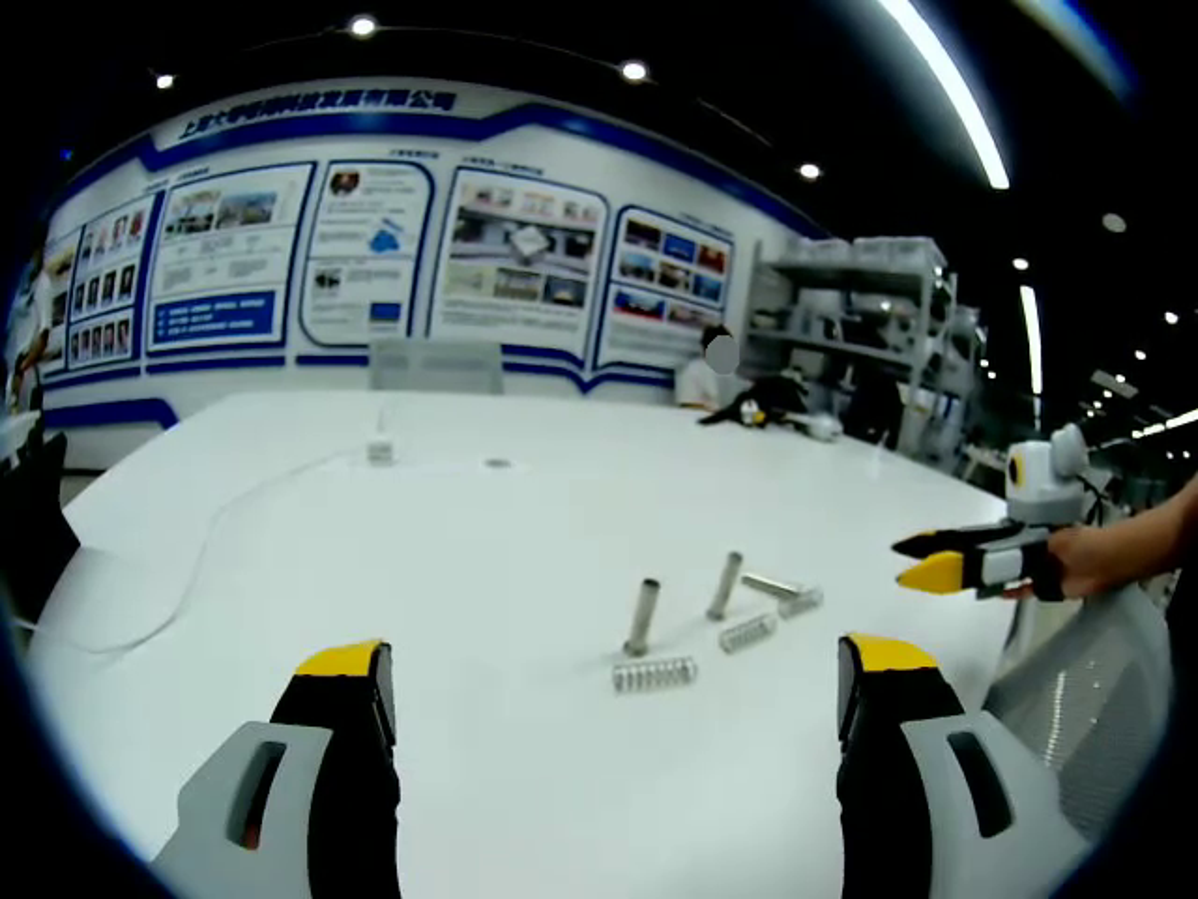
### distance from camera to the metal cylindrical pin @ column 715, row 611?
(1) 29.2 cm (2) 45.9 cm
1

